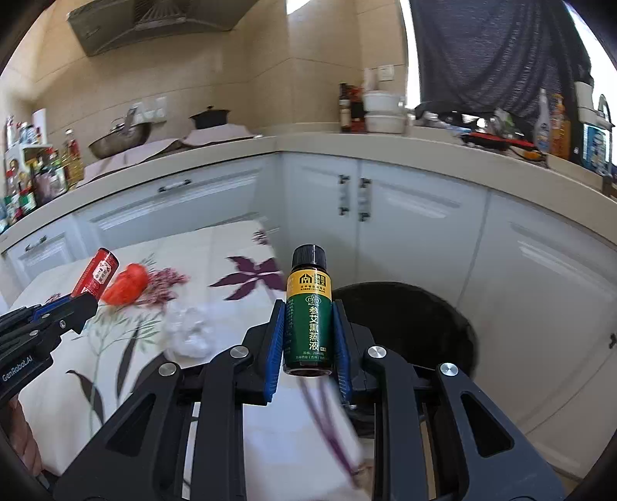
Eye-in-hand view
* **foreground pick, the spot at pixel column 380, row 122 vs the black trash bin at column 408, row 320:** The black trash bin at column 408, row 320
* **sensor-to-spot at pixel column 257, row 154 distance:** 81.1 cm
* **the black trash bin at column 408, row 320–the spot at pixel column 257, row 154 distance:** 73.1 cm
* **d(the spot at pixel column 255, row 97, the spot at pixel column 344, row 108):** 53.2 cm
* **range to the spot at pixel column 344, row 108:** 91.0 cm
* **distant one of the spot at pixel column 383, row 313, the spot at pixel column 375, row 395:** The spot at pixel column 383, row 313
* **the spot at pixel column 255, row 97 distance from viewpoint:** 109.2 cm
